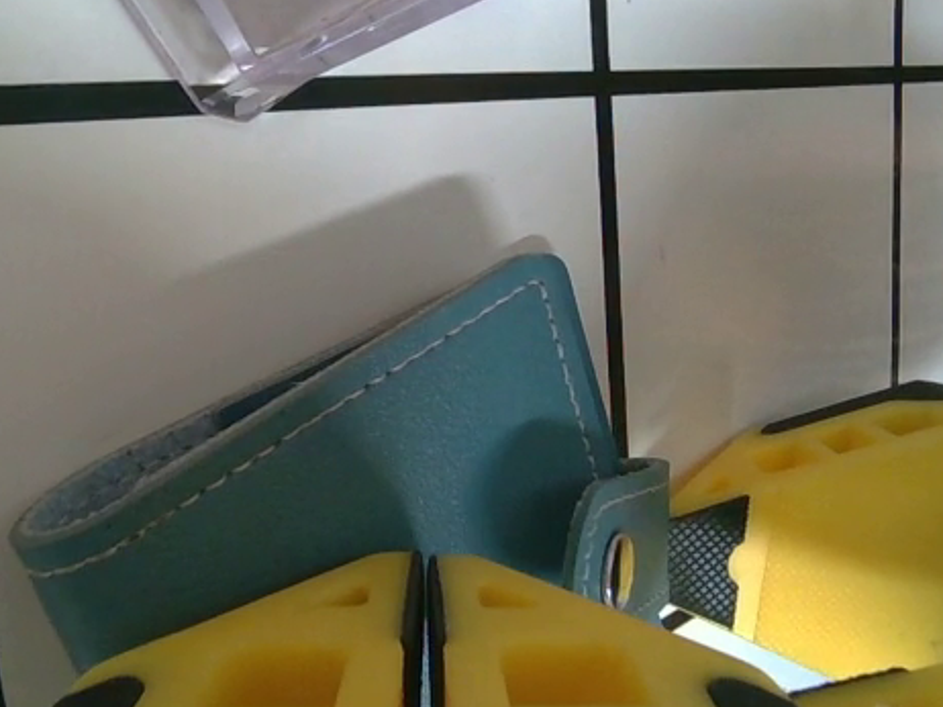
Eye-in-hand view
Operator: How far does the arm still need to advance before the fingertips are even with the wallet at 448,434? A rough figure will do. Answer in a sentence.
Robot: Measured along the approach axis, the fingertips are short of the wallet at 448,434 by 1 cm.
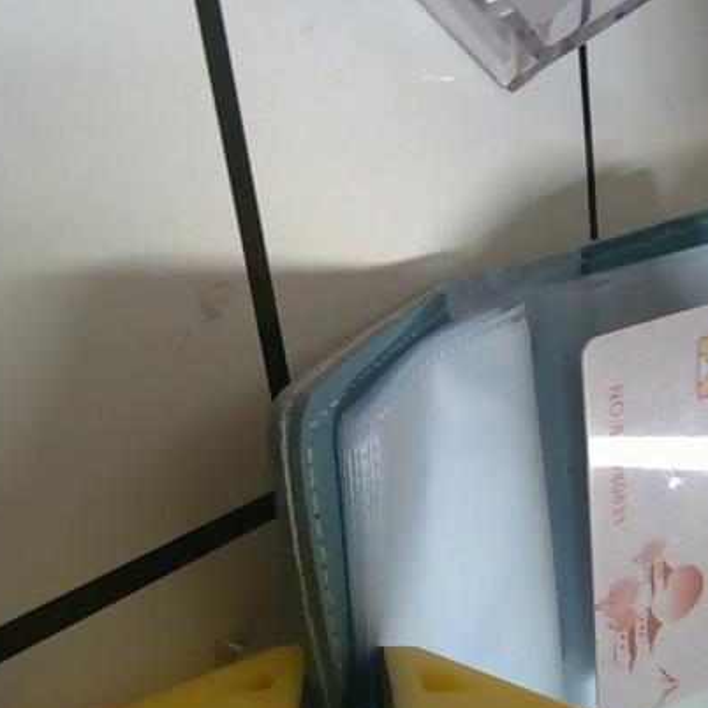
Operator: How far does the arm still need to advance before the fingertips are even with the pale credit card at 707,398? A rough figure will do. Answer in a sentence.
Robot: Measured along the approach axis, the fingertips are short of the pale credit card at 707,398 by 4 cm.
